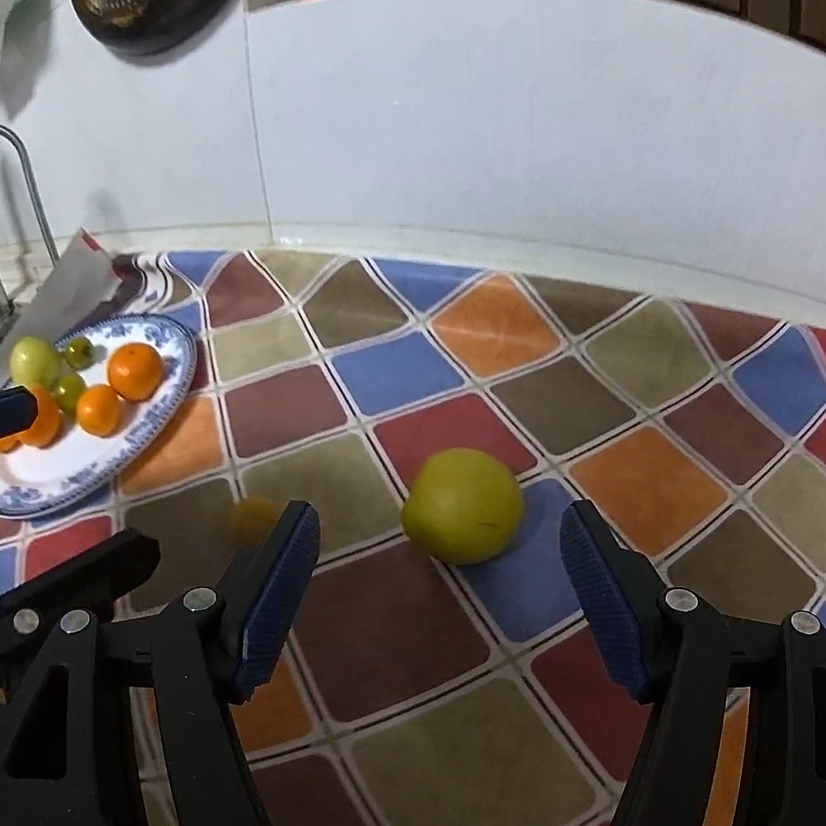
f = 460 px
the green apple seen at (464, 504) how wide 5 cm
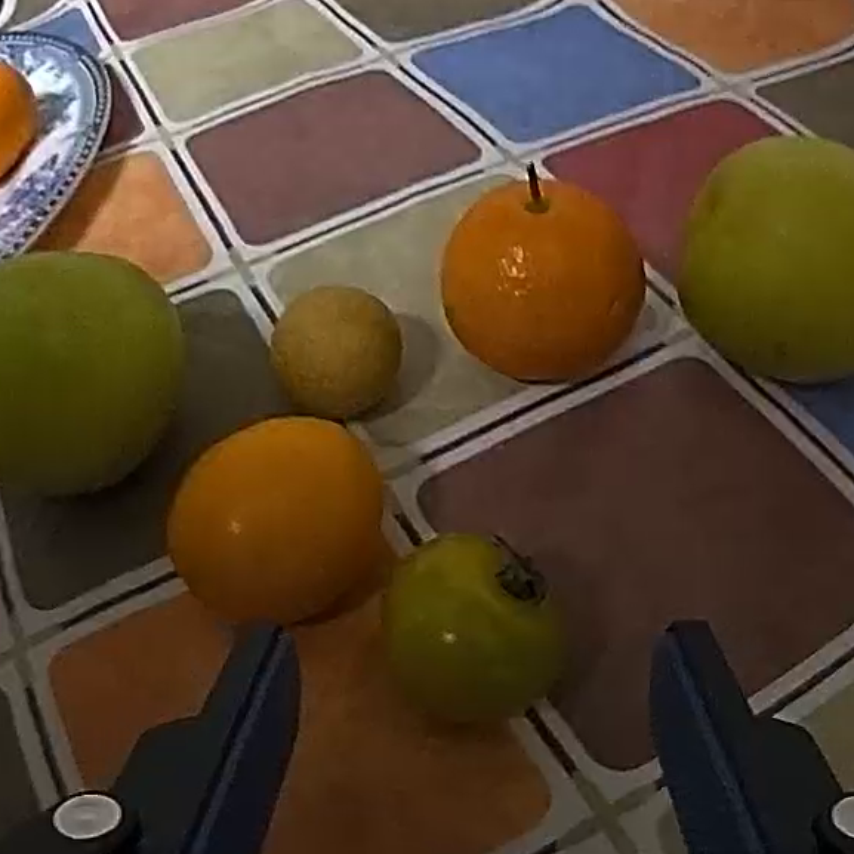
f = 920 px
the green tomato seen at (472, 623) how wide 3 cm
